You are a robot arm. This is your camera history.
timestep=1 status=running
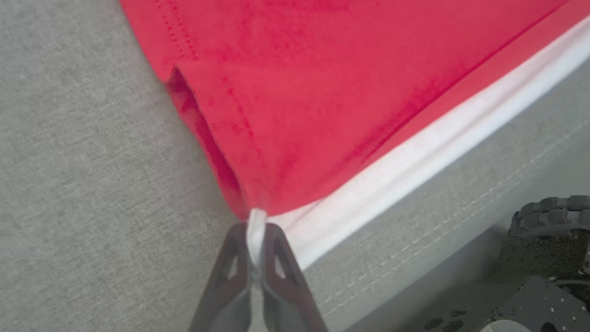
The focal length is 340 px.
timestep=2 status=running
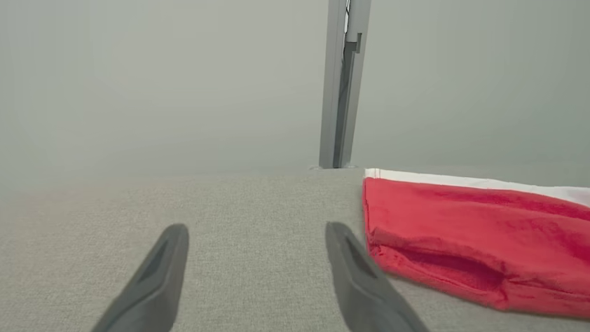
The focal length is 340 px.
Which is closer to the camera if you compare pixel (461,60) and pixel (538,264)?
pixel (538,264)
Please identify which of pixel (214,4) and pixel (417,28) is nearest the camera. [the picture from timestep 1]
pixel (214,4)
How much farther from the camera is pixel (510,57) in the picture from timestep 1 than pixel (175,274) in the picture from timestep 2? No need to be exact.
7 cm
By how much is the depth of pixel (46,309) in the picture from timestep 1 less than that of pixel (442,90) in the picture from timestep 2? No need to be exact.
61 cm
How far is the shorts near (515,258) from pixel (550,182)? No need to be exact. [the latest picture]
23 cm
